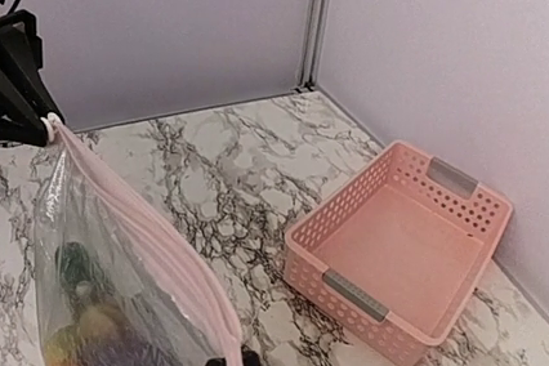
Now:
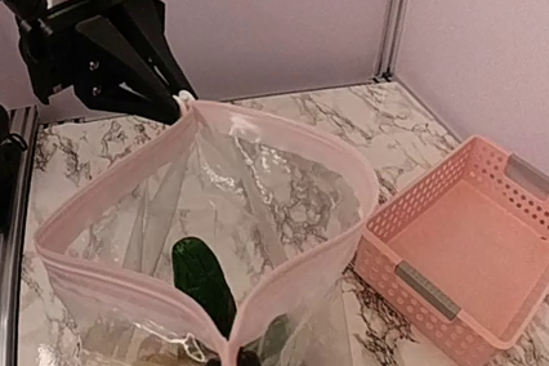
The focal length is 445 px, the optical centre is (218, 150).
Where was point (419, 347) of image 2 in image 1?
[353, 349]
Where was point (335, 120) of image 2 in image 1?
[258, 132]
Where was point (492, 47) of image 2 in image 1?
[411, 54]
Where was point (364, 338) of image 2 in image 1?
[298, 344]
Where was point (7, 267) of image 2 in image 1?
out of view
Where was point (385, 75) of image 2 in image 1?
[308, 85]
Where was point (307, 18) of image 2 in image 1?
[228, 33]
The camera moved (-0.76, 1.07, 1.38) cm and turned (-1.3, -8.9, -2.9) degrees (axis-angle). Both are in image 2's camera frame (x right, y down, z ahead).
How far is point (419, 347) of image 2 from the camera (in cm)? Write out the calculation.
In image 1: (353, 349)
Lens distortion: too large to triangulate
Depth by eye: about 41.6 cm
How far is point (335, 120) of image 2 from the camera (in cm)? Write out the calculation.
In image 1: (258, 132)
Lens distortion: small
With the camera's turn undone = (258, 132) rotated by (1.3, 8.9, 2.9) degrees = (330, 125)
Disparity in x = 330 - 335 = -5 px, too small to triangulate
Depth by eye: about 75.0 cm
